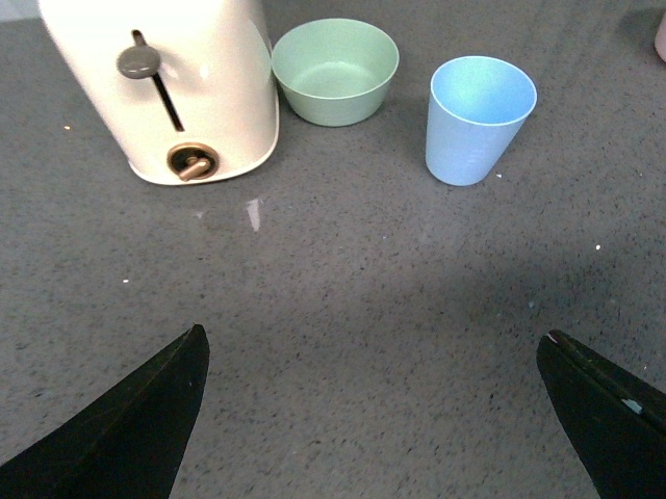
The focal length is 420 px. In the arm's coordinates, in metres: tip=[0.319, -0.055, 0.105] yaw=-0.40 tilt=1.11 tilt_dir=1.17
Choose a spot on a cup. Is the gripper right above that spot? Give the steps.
Cup: at (482, 98)
Where the gripper would land: (339, 455)
Offset right in the image ~ 0.116 m
Offset up in the image ~ 0.266 m
Image right, in the arm's axes = (cos(yaw), sin(yaw)) = (cos(-0.40), sin(-0.40)) = (0.921, -0.389)
Image up, in the arm's axes = (-sin(yaw), cos(yaw)) = (0.389, 0.921)
Move = offset right * image right + offset up * image up = 0.116 * (0.921, -0.389) + 0.266 * (0.389, 0.921) = (0.210, 0.200) m
Goal = tip + move = (0.319, -0.055) + (0.210, 0.200) = (0.529, 0.145) m
Distance to move = sqrt(0.210**2 + 0.200**2) = 0.290 m
Lined up (within 0.02 m)? 0.290 >= 0.02, so no
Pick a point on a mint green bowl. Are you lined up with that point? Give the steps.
Mint green bowl: at (334, 64)
Where the gripper would land: (339, 455)
Offset right in the image ~ -0.008 m
Offset up in the image ~ 0.379 m
Image right, in the arm's axes = (cos(yaw), sin(yaw)) = (cos(-0.40), sin(-0.40)) = (0.921, -0.389)
Image up, in the arm's axes = (-sin(yaw), cos(yaw)) = (0.389, 0.921)
Move = offset right * image right + offset up * image up = -0.008 * (0.921, -0.389) + 0.379 * (0.389, 0.921) = (0.140, 0.352) m
Goal = tip + move = (0.319, -0.055) + (0.140, 0.352) = (0.459, 0.297) m
Distance to move = sqrt(0.140**2 + 0.352**2) = 0.379 m
Lined up (within 0.02 m)? 0.379 >= 0.02, so no
